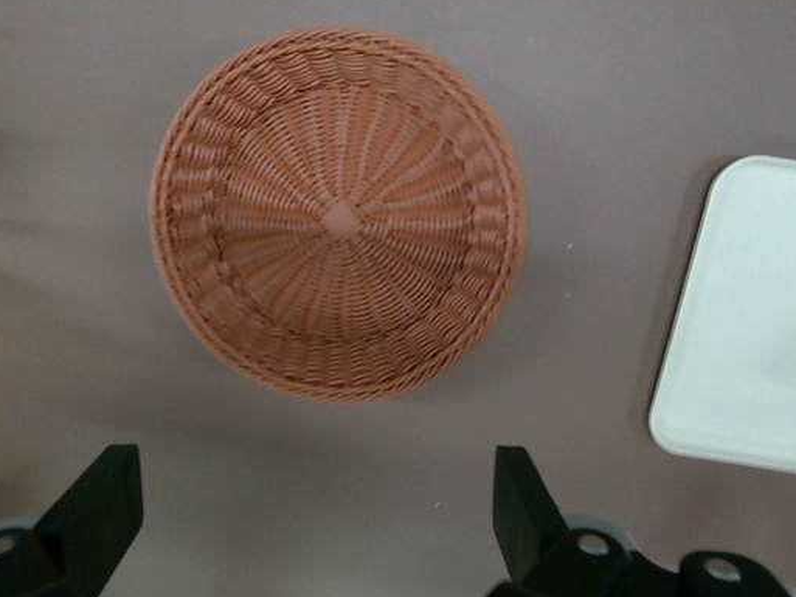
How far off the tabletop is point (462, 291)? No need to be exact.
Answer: Its height is 3 centimetres.
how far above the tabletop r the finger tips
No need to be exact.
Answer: I'd estimate 37 centimetres.
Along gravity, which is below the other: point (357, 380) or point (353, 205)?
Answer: Point (353, 205) is lower.
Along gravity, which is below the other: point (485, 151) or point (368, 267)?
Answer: It's point (368, 267).
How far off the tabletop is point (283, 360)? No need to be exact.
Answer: It's 4 centimetres up.
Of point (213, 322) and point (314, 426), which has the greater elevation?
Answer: Point (213, 322) is higher.
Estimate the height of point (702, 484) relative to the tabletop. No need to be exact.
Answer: Its height is 0 centimetres.
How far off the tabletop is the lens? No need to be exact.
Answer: The camera is at 52 centimetres.
